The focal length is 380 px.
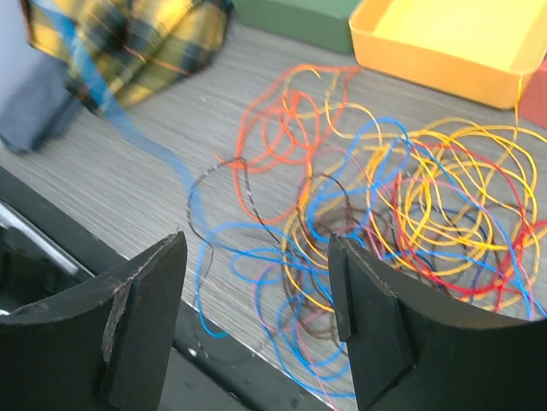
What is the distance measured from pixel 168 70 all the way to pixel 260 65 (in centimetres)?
12.3

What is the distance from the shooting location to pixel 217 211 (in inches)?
16.46

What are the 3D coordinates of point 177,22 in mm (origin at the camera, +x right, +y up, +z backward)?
(-121, 230, -467)

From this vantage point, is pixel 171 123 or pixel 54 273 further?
pixel 171 123

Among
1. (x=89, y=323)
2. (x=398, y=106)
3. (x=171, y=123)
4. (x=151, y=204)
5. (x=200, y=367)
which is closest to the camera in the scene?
(x=89, y=323)

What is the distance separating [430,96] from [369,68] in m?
0.078

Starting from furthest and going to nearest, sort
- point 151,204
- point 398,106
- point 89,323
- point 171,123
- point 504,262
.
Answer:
point 171,123
point 151,204
point 398,106
point 504,262
point 89,323

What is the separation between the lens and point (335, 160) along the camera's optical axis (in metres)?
0.405

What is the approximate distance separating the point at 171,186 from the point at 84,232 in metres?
0.125

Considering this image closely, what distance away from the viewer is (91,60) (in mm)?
460

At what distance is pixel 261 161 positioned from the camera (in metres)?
0.428

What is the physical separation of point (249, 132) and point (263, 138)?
2.2cm

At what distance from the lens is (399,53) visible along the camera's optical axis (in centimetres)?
38.3

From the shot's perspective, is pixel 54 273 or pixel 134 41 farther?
pixel 134 41

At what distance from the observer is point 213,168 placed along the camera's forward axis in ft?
1.445

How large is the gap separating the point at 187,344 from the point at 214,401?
0.064 metres

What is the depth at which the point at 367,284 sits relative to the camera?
106 millimetres

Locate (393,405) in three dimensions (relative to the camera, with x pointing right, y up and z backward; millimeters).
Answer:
(27, -45, -85)

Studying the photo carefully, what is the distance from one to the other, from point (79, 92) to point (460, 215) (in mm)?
468

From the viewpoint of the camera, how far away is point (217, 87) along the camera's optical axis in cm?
48.5

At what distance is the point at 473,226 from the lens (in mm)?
345

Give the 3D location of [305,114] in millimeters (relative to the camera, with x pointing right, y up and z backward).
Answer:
(36, 105, -436)

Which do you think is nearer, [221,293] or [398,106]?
[221,293]
